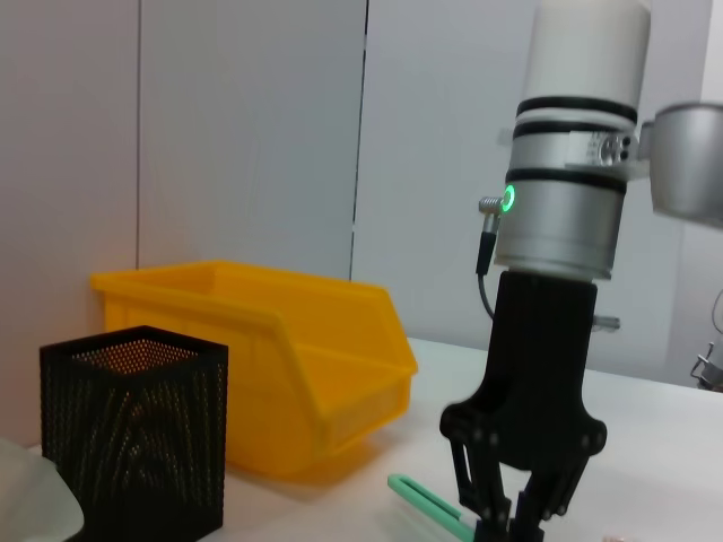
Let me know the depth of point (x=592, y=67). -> Somewhere near 12.3 inches.
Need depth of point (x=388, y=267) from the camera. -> About 37.1 inches from the camera.
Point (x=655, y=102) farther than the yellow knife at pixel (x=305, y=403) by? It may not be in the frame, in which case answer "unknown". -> unknown
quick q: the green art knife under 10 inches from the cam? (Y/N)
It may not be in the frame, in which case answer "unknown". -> N
